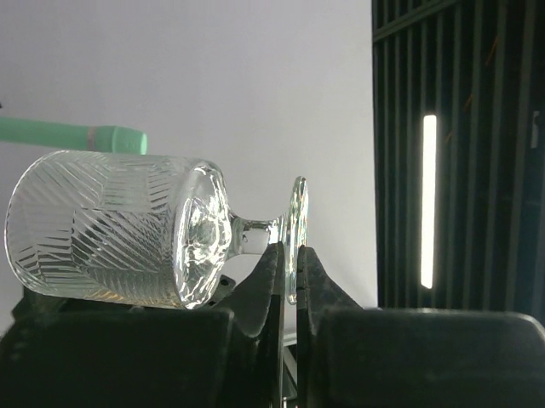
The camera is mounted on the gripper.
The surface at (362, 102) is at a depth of 0.9 m.
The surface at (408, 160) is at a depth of 2.6 m.
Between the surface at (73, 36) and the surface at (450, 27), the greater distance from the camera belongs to the surface at (450, 27).
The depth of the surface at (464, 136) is 2.1 m.
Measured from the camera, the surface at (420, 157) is 2.5 m away.
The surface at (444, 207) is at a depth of 2.4 m.
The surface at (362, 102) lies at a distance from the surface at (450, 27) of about 1.7 m.
